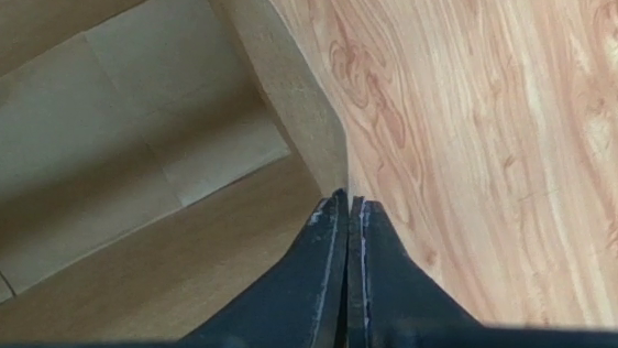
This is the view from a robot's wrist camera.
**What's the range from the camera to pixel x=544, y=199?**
About 19.4 inches

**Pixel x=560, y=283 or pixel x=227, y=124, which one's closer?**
Pixel x=227, y=124

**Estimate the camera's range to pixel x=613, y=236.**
About 20.1 inches

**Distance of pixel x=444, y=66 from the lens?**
About 18.0 inches

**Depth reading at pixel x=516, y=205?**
About 19.3 inches

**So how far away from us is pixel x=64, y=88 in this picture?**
About 16.2 inches

